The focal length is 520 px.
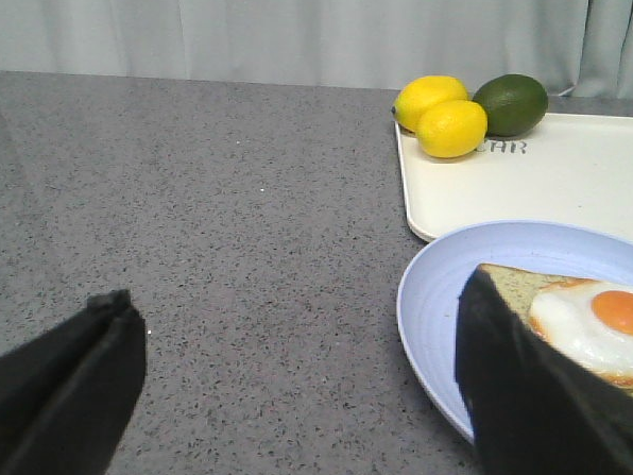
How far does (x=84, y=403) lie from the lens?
0.083 m

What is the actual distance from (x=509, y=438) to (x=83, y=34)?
0.757m

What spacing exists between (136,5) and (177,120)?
0.590ft

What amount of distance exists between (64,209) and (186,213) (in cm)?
10.8

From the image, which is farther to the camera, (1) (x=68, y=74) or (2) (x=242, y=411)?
(1) (x=68, y=74)

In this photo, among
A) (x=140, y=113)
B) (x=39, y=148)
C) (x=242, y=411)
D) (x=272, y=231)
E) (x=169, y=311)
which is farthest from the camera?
(x=140, y=113)

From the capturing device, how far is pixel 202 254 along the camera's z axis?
417 mm

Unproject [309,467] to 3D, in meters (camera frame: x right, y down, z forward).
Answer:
(-0.004, 0.120, 0.279)

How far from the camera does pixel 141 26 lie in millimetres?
680

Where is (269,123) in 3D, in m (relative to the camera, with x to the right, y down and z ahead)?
(-0.057, -0.136, 0.617)

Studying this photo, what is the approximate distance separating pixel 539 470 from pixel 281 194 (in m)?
0.419

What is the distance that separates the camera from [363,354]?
340mm

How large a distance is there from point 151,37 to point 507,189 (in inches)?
19.50

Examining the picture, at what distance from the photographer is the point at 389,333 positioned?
0.356 metres

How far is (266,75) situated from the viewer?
714mm

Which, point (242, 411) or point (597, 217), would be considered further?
point (597, 217)

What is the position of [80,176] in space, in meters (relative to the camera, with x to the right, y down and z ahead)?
(-0.230, -0.059, 0.507)

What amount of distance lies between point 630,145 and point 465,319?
0.591 metres

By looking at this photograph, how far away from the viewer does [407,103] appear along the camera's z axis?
56.7 cm

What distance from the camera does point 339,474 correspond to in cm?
27.6

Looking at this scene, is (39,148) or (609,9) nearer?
(39,148)

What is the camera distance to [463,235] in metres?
0.397

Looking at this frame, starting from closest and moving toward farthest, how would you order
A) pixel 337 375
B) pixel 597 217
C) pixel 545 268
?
pixel 337 375 < pixel 545 268 < pixel 597 217
